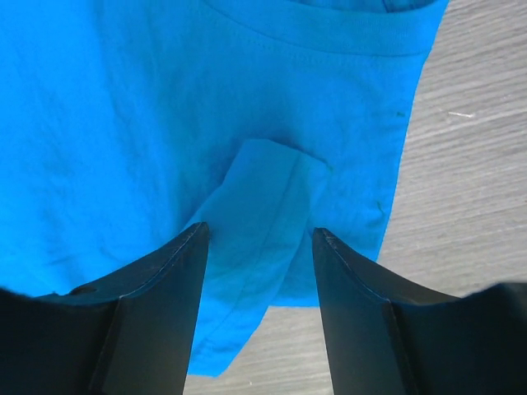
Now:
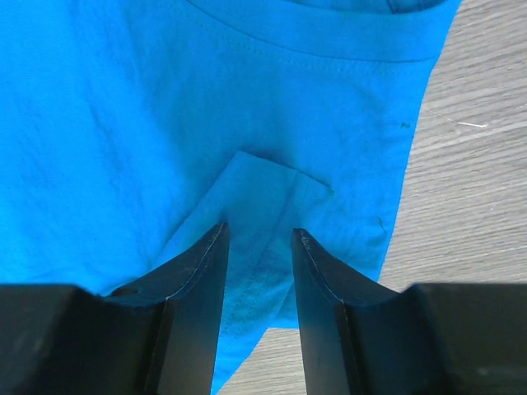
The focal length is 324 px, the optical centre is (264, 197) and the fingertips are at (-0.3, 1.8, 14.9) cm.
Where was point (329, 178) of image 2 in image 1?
[331, 161]
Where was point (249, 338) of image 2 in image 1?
[254, 316]
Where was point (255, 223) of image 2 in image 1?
[263, 204]
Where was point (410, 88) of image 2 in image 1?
[404, 80]
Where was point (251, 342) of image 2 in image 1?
[254, 324]
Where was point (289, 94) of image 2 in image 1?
[294, 86]
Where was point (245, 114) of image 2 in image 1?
[254, 105]
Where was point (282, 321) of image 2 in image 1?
[285, 302]
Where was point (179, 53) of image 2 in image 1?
[195, 49]
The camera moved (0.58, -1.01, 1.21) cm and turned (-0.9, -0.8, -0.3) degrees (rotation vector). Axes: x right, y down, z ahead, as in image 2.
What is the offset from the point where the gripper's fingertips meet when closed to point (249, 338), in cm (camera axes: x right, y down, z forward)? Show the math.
Same point in image 1: (254, 316)
Lens distortion: small
Without the rotation = (254, 316) rotated by (0.9, 0.8, 0.3) degrees = (258, 310)
Parallax in y = 310 - 338 = -28 px
Pixels from centre = 310 - 197 = 113 px
Depth = (focal length · move down - pixels from centre · move ahead) / parallax = (324 · (-1.01) - 113 · 1.21) / (-28) = (-327.24 - 136.73) / (-28) = -463.97 / (-28) = 16.6 cm
Right of the camera = (x - centre x) · depth / focal length = (249 - 264) · 16.6 / 324 = -0.8 cm
Down from the camera = (y - centre y) · depth / focal length = (338 - 197) · 16.6 / 324 = 7.2 cm
Offset = (right, down, depth) - fingertips = (-0.8, 7.2, 16.6) - (-0.3, 1.8, 14.9) = (-0.5, 5.4, 1.7) cm
If I closed now, would that point be between the fingertips? no
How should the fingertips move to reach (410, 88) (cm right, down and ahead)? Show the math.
Same point in image 1: (404, 80)
Lens distortion: small
Without the rotation = (404, 80) rotated by (0.9, 0.8, 0.3) degrees = (411, 74)
Parallax in y = 74 - 88 = -14 px
Pixels from centre = 74 - 197 = -123 px
Depth = (focal length · move down - pixels from centre · move ahead) / parallax = (324 · (-1.01) - (-123) · 1.21) / (-14) = (-327.24 - (-148.83)) / (-14) = -178.41 / (-14) = 12.7 cm
Right of the camera = (x - centre x) · depth / focal length = (410 - 264) · 12.7 / 324 = 5.7 cm
Down from the camera = (y - centre y) · depth / focal length = (88 - 197) · 12.7 / 324 = -4.3 cm
Offset = (right, down, depth) - fingertips = (5.7, -4.3, 12.7) - (-0.3, 1.8, 14.9) = (6.0, -6.1, -2.2) cm
If I closed now, would that point be between the fingertips? no
